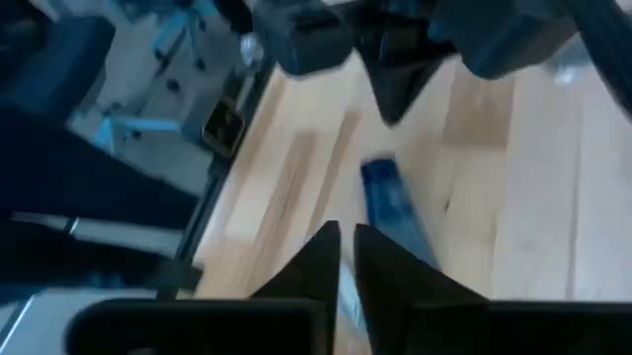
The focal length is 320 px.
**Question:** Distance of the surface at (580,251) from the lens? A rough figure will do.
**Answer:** I'd say 8 inches.

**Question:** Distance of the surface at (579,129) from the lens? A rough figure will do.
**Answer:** I'd say 9 inches.

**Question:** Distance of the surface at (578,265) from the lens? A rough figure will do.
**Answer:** I'd say 8 inches.

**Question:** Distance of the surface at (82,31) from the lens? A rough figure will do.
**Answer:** I'd say 48 inches.

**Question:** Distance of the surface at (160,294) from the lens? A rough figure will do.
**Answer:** I'd say 11 inches.

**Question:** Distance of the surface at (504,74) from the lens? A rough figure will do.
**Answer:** I'd say 6 inches.

